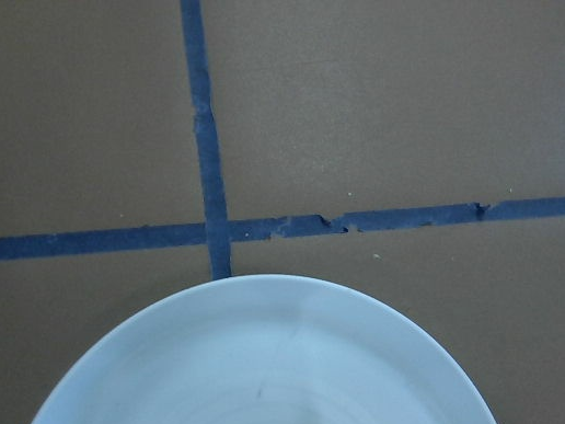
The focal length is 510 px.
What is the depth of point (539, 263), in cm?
24.2
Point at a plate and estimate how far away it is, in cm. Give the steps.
Position in the image: (238, 377)
Endpoints: (47, 400), (482, 400)
Size in pixels = 482 - 47 = 435 px
True size ≈ 16.6 cm
Distance = focal length × true size / size in pixels = 510 × 16.6 / 435 = 19.5 cm
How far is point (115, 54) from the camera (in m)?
0.236
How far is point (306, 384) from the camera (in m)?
0.209
